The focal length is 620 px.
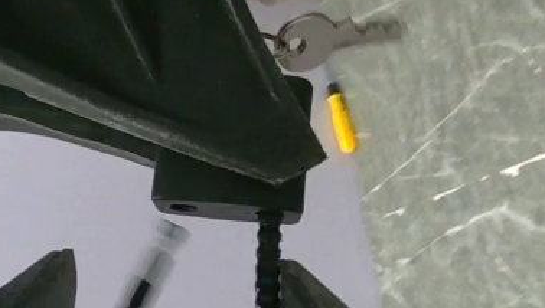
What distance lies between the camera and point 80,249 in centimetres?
72.5

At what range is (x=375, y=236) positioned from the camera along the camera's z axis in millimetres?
823

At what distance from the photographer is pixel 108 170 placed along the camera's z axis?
0.762 metres

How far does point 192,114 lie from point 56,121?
0.045m

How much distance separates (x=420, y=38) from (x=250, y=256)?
0.329 m

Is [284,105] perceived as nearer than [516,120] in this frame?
Yes

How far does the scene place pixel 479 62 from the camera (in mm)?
617

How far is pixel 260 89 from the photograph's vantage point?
0.131 m

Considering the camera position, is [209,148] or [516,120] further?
[516,120]

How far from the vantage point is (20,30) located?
12.5 cm

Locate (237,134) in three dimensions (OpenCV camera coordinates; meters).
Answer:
(-0.008, -0.004, 0.129)

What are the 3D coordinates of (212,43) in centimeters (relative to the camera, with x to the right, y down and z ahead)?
(-1.3, -2.3, 13.1)

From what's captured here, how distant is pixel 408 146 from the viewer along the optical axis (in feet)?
2.423

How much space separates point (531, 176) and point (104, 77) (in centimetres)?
50.8

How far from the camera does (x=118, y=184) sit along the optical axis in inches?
30.00

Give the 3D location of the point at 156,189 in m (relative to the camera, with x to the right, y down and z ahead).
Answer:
(-0.026, 0.008, 0.136)

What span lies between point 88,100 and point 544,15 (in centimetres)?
49.9

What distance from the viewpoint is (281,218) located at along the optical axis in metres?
0.138

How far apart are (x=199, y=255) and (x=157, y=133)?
662 millimetres
